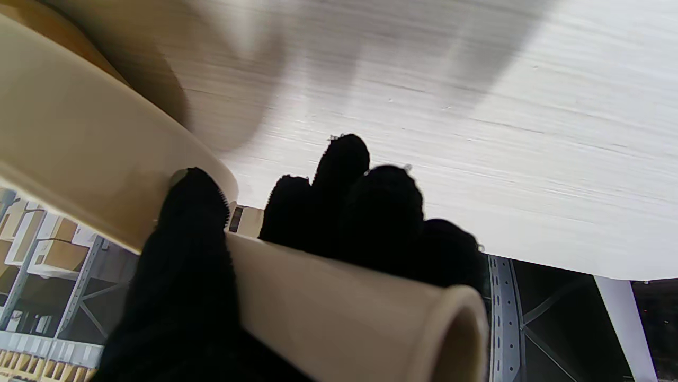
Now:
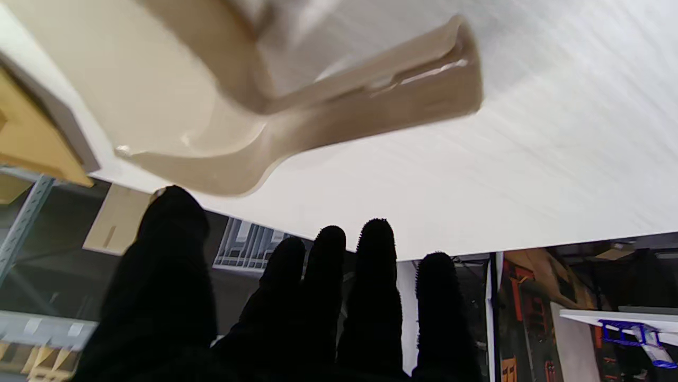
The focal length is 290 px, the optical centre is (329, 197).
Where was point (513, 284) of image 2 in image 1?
out of view
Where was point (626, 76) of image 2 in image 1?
out of view
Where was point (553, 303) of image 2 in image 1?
out of view
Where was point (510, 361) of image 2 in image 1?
out of view
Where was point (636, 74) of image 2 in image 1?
out of view
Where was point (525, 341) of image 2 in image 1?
out of view
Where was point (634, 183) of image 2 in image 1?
out of view
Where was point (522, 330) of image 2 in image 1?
out of view
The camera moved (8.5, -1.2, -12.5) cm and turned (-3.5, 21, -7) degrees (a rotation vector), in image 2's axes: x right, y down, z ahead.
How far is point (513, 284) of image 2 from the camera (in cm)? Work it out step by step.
Same point in image 1: out of view, so can't triangulate
Depth ≈ 125.7 cm
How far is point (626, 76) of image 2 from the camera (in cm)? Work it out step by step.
Same point in image 1: out of view, so can't triangulate
Depth ≈ 14.4 cm
